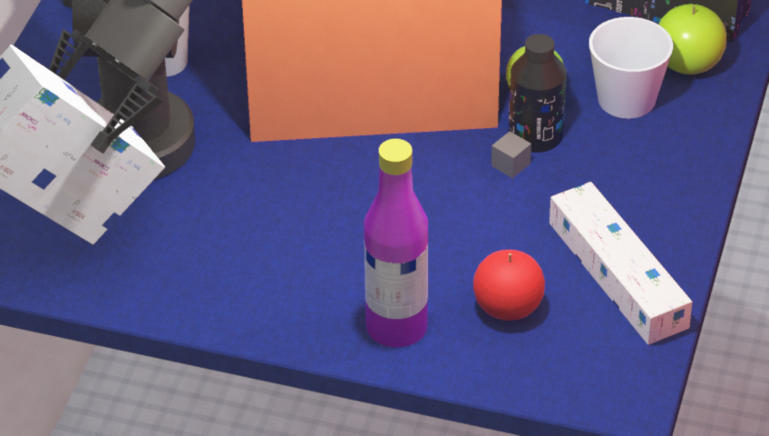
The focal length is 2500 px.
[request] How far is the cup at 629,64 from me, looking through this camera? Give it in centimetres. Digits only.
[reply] 267
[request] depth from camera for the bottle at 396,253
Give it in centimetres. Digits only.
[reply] 232
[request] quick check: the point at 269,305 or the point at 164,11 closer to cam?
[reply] point at 164,11
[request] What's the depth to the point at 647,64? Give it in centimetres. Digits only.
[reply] 266
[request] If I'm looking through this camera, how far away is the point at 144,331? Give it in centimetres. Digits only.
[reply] 243
